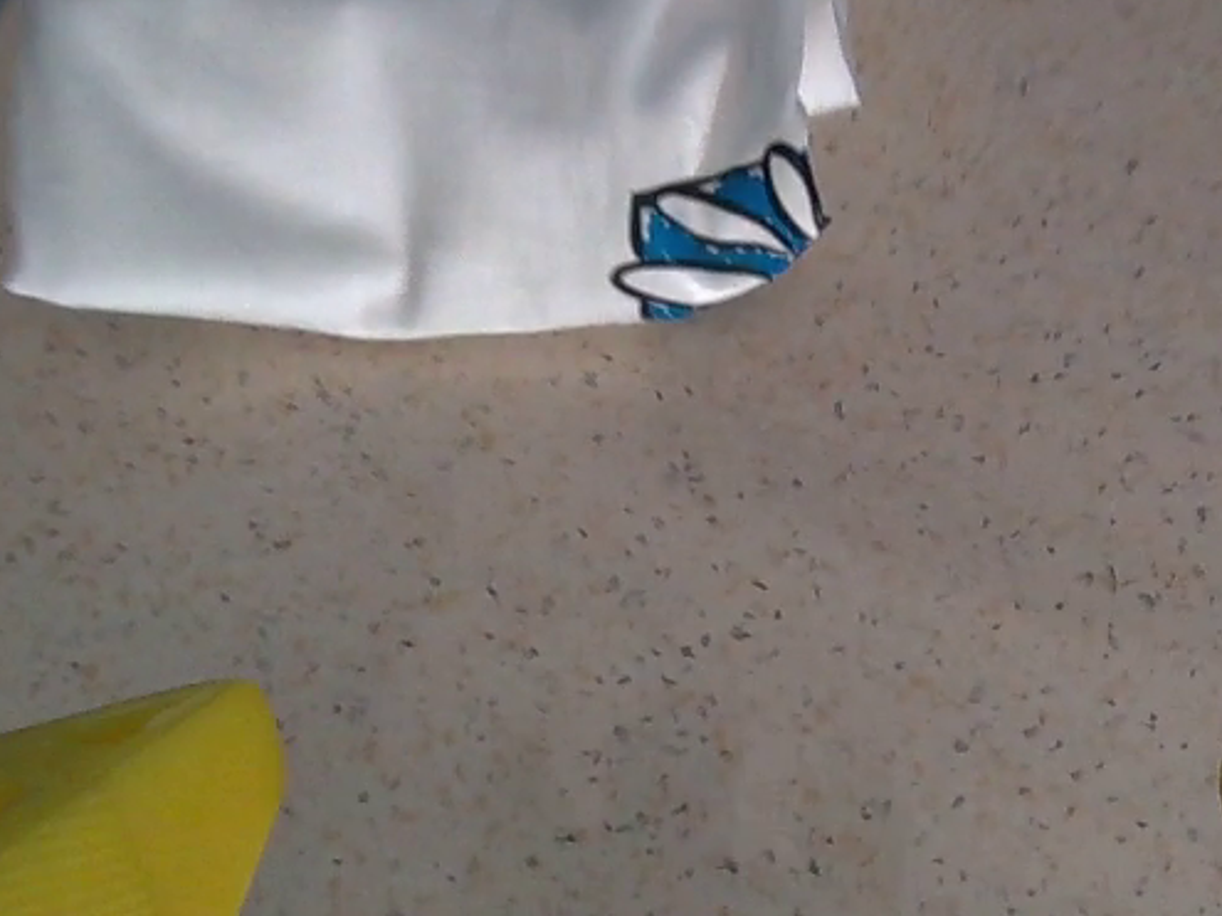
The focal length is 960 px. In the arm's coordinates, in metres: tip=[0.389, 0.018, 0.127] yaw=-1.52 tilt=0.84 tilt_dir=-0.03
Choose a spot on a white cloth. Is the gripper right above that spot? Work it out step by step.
White cloth: pixel (396, 70)
Going straight down, the gripper lands at: (700, 754)
Error right in the image ~ -0.067 m
Error up in the image ~ 0.131 m
Image right, in the arm's axes = (cos(yaw), sin(yaw)) = (cos(-1.52), sin(-1.52)) = (0.051, -0.999)
Image up, in the arm's axes = (-sin(yaw), cos(yaw)) = (0.999, 0.051)
Move = error right * image right + error up * image up = -0.067 * (0.051, -0.999) + 0.131 * (0.999, 0.051) = (0.127, 0.074) m
Goal = tip + move = (0.389, 0.018) + (0.127, 0.074) = (0.516, 0.092) m
Distance to move = sqrt(0.127**2 + 0.074**2) = 0.147 m
Lined up (within 0.02 m)? 0.147 >= 0.02, so no
